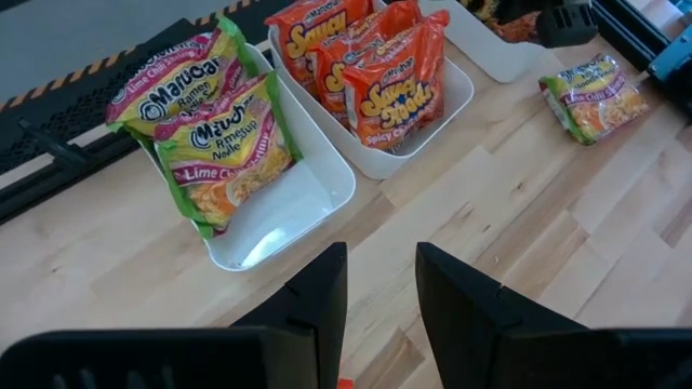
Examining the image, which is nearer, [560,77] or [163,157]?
[163,157]

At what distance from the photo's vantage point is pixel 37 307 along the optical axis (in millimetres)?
311

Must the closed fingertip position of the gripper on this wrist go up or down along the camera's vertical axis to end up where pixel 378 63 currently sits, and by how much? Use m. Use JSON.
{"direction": "up", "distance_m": 0.143}

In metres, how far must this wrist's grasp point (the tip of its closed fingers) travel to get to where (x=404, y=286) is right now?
0.282

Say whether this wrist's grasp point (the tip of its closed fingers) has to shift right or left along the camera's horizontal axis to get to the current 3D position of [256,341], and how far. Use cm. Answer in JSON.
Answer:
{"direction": "left", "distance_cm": 1.9}

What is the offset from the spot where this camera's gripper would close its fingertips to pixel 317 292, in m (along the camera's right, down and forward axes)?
(-0.017, 0.000, -0.037)

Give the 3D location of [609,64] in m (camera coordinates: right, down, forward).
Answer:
(0.365, -0.189, 0.485)

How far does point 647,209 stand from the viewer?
0.465 meters

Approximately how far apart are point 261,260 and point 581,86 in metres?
0.471

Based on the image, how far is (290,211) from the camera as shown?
37.6 centimetres

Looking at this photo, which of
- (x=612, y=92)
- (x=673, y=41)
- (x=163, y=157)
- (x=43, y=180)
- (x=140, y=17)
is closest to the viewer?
(x=163, y=157)

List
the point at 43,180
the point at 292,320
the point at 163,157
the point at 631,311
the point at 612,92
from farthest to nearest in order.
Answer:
the point at 612,92
the point at 631,311
the point at 43,180
the point at 163,157
the point at 292,320

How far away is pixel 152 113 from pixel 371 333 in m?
0.285

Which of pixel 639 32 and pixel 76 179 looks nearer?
pixel 76 179

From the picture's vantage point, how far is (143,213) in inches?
13.97

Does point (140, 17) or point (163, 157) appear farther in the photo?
point (140, 17)

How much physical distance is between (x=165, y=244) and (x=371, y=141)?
0.231m

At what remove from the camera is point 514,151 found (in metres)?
0.460

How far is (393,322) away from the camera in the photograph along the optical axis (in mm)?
362

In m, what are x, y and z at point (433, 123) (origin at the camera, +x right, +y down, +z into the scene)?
(0.090, -0.081, 0.377)

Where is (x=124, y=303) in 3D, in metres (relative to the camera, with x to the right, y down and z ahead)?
(-0.210, 0.098, 0.325)

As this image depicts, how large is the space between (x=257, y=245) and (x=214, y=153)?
0.108 meters

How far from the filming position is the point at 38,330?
306mm

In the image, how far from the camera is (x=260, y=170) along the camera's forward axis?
13.11 inches

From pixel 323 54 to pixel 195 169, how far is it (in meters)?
0.158

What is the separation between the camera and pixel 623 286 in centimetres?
42.0

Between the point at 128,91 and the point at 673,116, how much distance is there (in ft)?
2.357
